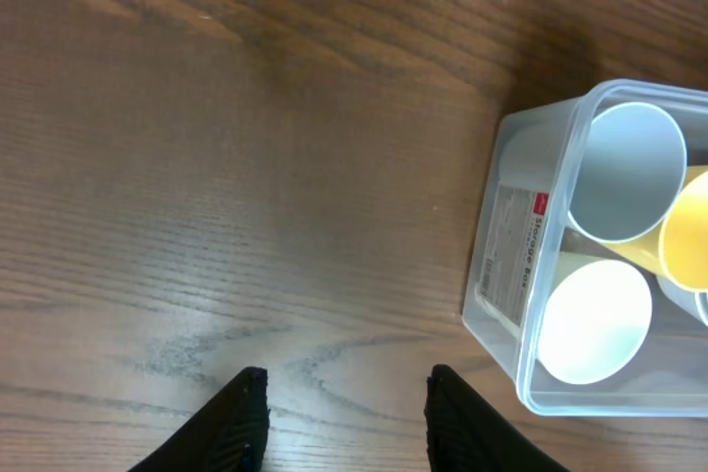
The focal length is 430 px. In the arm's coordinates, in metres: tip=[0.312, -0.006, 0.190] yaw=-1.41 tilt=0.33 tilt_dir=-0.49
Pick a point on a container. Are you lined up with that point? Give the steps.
Container: at (685, 378)
Spot straight below the gripper: (276, 229)
Offset right in the picture ≈ 0.372 m
Offset up in the picture ≈ -0.150 m
Picture right, in the arm's axes = (cos(yaw), sin(yaw)) = (cos(-1.41), sin(-1.41)) = (0.160, -0.987)
Picture up, in the arm's axes = (-sin(yaw), cos(yaw)) = (0.987, 0.160)
Move = offset right × picture right + offset up × picture up = 0.372 × (0.160, -0.987) + (-0.150) × (0.987, 0.160) = (-0.089, -0.391) m
Goal = tip + move = (0.312, -0.006) + (-0.089, -0.391) = (0.223, -0.397) m
Length of the move = √((-0.089)² + (-0.391)²) = 0.401 m
Lined up (within 0.02 m)? 0.401 ≥ 0.02, so no
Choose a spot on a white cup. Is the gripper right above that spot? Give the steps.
White cup: at (598, 310)
Spot straight below the gripper: (276, 229)
Offset right in the picture ≈ 0.179 m
Offset up in the picture ≈ -0.037 m
Picture right, in the arm's axes = (cos(yaw), sin(yaw)) = (cos(-1.41), sin(-1.41)) = (0.160, -0.987)
Picture up, in the arm's axes = (-sin(yaw), cos(yaw)) = (0.987, 0.160)
Move = offset right × picture right + offset up × picture up = 0.179 × (0.160, -0.987) + (-0.037) × (0.987, 0.160) = (-0.008, -0.183) m
Goal = tip + move = (0.312, -0.006) + (-0.008, -0.183) = (0.304, -0.189) m
Length of the move = √((-0.008)² + (-0.183)²) = 0.183 m
Lined up (within 0.02 m)? 0.183 ≥ 0.02, so no
